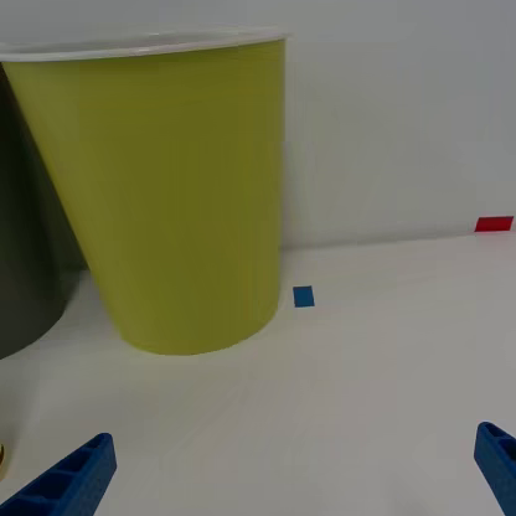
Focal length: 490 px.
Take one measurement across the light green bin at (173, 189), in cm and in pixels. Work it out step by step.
Real size ≈ 28.2 cm
Edge pixels: (142, 37), (160, 352)
Apparent size = √((160 − 142)² + (352 − 37)²) = 316 px
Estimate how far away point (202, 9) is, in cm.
42.6
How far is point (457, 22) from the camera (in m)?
0.46
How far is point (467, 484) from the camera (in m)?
0.29
